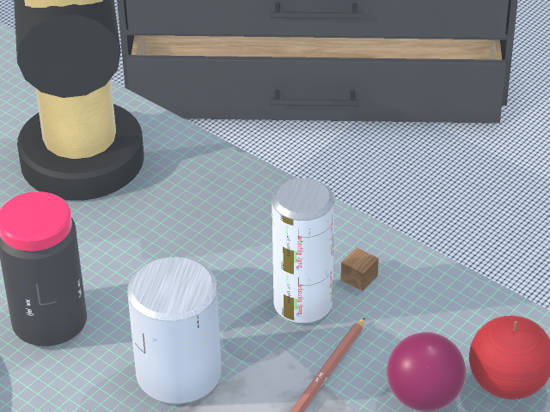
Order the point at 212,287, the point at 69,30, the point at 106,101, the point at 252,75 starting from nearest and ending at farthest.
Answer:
1. the point at 212,287
2. the point at 69,30
3. the point at 106,101
4. the point at 252,75

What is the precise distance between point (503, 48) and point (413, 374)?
149.1cm

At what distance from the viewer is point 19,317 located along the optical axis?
1.423m

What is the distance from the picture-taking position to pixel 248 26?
8.789 ft

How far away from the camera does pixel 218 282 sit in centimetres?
150.3

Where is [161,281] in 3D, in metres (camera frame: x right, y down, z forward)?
(-0.094, 0.062, 1.349)

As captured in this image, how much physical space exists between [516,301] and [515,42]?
1.502 metres

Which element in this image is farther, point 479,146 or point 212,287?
point 479,146

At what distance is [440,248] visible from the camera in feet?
8.290

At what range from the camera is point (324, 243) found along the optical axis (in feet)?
4.597

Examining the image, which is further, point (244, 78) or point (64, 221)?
point (244, 78)

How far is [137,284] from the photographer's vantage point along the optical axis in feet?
4.416

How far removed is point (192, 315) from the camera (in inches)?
52.13

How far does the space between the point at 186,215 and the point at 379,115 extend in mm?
1198

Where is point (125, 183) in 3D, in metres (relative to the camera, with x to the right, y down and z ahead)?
(-0.146, -0.022, 1.597)

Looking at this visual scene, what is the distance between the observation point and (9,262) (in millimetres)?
1379

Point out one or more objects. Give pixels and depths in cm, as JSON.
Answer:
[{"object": "cube", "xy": [359, 269], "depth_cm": 147.9}, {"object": "jar", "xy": [41, 269], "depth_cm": 137.6}]

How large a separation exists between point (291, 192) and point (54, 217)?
0.202 meters
